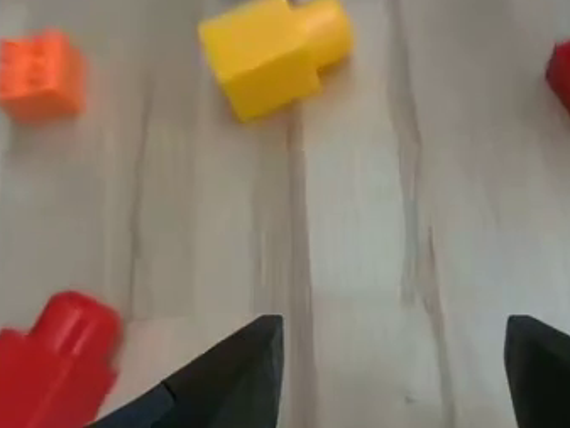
> Is this statement true or false: the yellow brick at (273, 51) is not to the left of the orange brick at (36, 73)?
True.
> Would the orange brick at (36, 73) have to shift left in the image to move horizontally toward the yellow brick at (273, 51)?
No.
